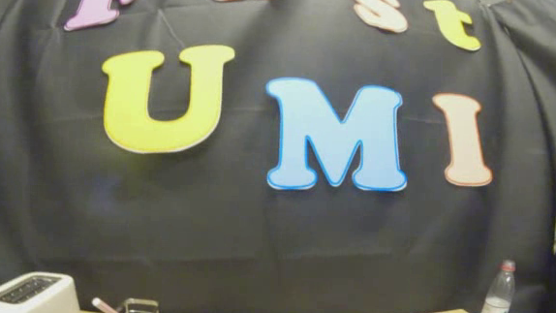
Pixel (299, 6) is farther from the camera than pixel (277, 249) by 13.6 centimetres.
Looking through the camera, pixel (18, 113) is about 71.2 centimetres away.
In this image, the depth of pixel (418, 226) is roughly 82.0 centimetres.
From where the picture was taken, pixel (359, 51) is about 90.0 centimetres away.
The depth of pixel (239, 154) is 79.0 centimetres.
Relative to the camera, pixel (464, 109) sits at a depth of 91.1 centimetres.
